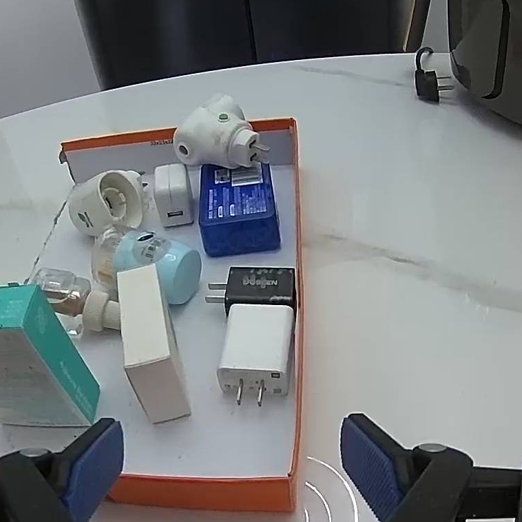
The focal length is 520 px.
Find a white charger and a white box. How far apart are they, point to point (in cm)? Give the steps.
White charger: at (257, 350), depth ≈ 30.0 cm
White box: at (151, 343), depth ≈ 27.0 cm
Offset in the image plane ≈ 5.7 cm
Depth offset = 30.0 - 27.0 = 3.0 cm
Straight-line distance = √(offset in the image plane² + depth offset²) = √(5.7² + 3.0²) = 6.4 cm
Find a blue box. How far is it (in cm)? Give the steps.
Position in the image: (237, 206)
Opposite edges: (198, 213), (275, 204)
Size in the image = √((275 - 198)² + (213 - 204)²) = 78 px
Real size ≈ 5.8 cm
Depth = focal length × real size / size in the image = 520 × 5.8 / 78 = 38.7 cm
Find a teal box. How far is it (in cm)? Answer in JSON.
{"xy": [8, 355], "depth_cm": 25.2}
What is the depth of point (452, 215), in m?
0.396
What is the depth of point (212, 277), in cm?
38.1
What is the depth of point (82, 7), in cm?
121.0
